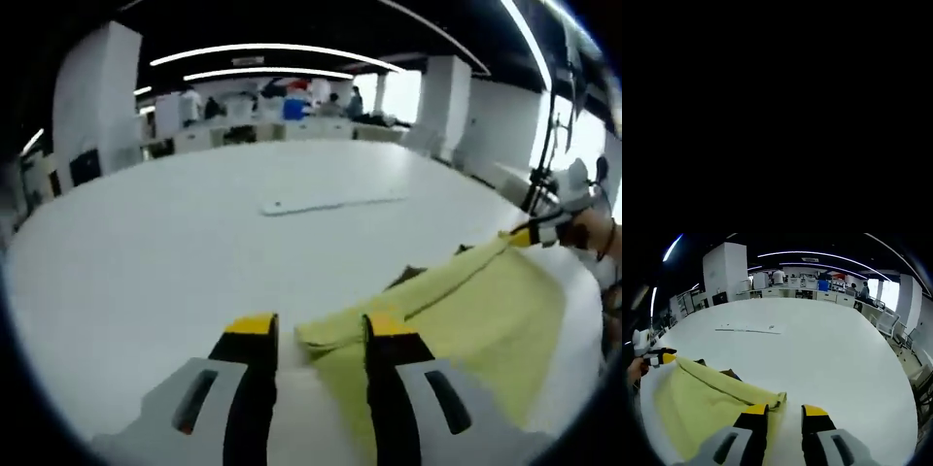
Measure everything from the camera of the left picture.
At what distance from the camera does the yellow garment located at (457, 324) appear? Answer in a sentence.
Measured from the camera, the yellow garment located at (457, 324) is 6 inches away.
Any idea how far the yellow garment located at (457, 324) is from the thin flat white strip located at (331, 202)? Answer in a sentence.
distance from the yellow garment located at (457, 324) to the thin flat white strip located at (331, 202) is roughly 10 inches
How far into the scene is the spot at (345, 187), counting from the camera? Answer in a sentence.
The camera's distance to the spot at (345, 187) comes out to 16 inches.
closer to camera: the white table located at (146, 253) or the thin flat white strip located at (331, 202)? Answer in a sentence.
Weighing the white table located at (146, 253) against the thin flat white strip located at (331, 202) for camera distance, the nearer is the white table.
